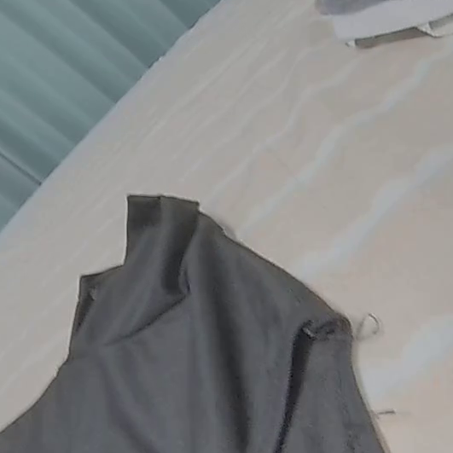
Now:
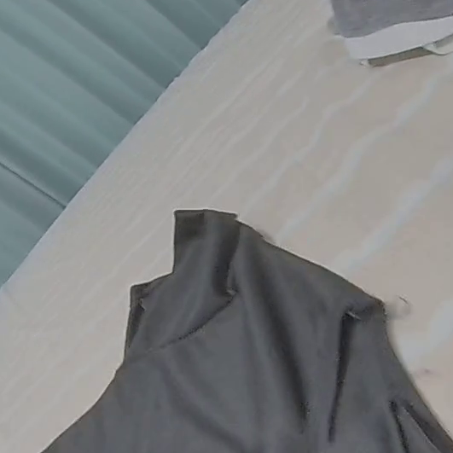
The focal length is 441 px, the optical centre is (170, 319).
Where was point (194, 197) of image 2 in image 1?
[159, 181]
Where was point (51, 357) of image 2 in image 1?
[4, 344]
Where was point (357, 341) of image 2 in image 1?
[313, 364]
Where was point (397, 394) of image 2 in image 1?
[354, 436]
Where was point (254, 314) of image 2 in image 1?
[202, 318]
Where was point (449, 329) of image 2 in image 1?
[424, 359]
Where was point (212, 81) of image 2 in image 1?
[195, 61]
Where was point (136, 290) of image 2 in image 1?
[86, 280]
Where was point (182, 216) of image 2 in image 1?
[135, 201]
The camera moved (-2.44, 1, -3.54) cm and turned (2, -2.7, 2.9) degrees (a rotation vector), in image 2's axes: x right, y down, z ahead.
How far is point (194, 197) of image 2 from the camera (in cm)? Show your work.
In image 1: (159, 181)
Lens distortion: small
With the camera's turn undone = (159, 181) rotated by (-2, 2.7, -2.9) degrees = (173, 198)
Shift in x = 173 - 194 = -21 px
Pixels from centre = 173 - 170 = 3 px
Depth = (focal length × move right - pixels from centre × move ahead) / shift = (441 × (-2.44) - 3 × (-3.54)) / (-21) = (-1076.04 - (-10.62)) / (-21) = -1065.42 / (-21) = 50.7 cm
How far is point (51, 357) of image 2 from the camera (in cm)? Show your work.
In image 1: (4, 344)
Lens distortion: too large to triangulate
Depth ≈ 61.0 cm
